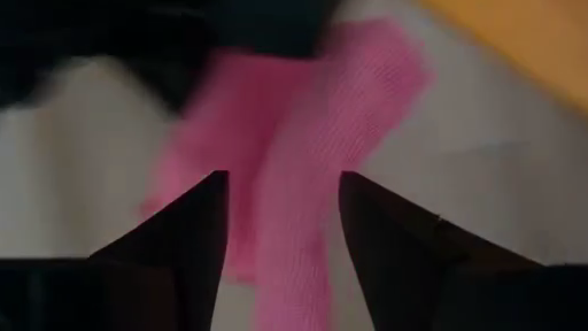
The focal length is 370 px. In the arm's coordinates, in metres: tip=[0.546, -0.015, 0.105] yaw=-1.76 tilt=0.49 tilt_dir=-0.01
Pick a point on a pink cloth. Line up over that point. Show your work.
Pink cloth: pixel (286, 120)
Where the gripper would land: (294, 185)
Offset right in the picture ~ -0.004 m
Offset up in the picture ~ 0.037 m
Picture right, in the arm's axes = (cos(yaw), sin(yaw)) = (cos(-1.76), sin(-1.76)) = (-0.188, -0.982)
Picture up, in the arm's axes = (-sin(yaw), cos(yaw)) = (0.982, -0.188)
Move = offset right * picture right + offset up * picture up = -0.004 * (-0.188, -0.982) + 0.037 * (0.982, -0.188) = (0.037, -0.003) m
Goal = tip + move = (0.546, -0.015) + (0.037, -0.003) = (0.583, -0.018) m
Length of the move = sqrt(0.037**2 + (-0.003)**2) = 0.037 m
Lined up before the move (within 0.02 m)? 0.037 >= 0.02, so no
